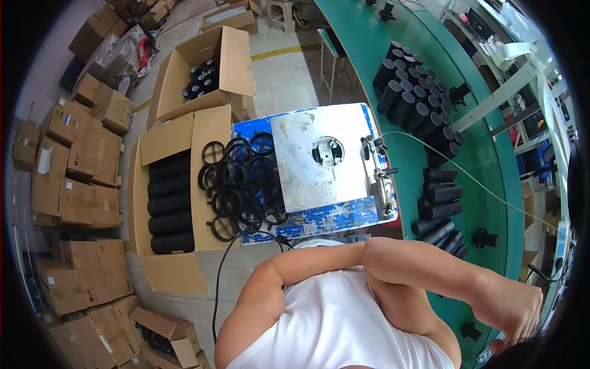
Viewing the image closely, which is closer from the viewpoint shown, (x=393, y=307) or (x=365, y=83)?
(x=393, y=307)

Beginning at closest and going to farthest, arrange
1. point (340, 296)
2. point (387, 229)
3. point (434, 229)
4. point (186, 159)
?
point (340, 296)
point (434, 229)
point (186, 159)
point (387, 229)

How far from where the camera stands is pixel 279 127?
567 millimetres

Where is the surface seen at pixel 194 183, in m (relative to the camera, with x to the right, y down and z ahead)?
(-0.398, -0.013, 0.682)

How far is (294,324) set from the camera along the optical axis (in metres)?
0.212

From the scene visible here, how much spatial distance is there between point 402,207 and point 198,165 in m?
0.817

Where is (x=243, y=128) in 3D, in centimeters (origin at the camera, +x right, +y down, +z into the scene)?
(-21.3, -24.2, 74.3)

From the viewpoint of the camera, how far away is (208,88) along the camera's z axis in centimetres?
100.0

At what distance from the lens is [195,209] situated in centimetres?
66.4

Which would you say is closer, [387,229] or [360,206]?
[360,206]

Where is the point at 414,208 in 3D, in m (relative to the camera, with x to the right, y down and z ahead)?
(0.466, 0.084, 0.626)

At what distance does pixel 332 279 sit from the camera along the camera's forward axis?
1.106 ft

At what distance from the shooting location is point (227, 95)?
0.824 metres

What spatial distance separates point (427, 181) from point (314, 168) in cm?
46.9

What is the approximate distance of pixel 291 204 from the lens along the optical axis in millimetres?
530

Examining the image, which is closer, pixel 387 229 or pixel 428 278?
pixel 428 278

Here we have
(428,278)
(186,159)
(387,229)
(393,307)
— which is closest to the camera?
(428,278)

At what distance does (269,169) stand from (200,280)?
2.089 ft

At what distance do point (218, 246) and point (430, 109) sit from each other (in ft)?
3.058

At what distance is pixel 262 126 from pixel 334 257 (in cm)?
57.7

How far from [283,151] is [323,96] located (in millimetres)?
1174

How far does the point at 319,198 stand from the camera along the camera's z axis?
0.523m

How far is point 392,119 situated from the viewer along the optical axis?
663 mm
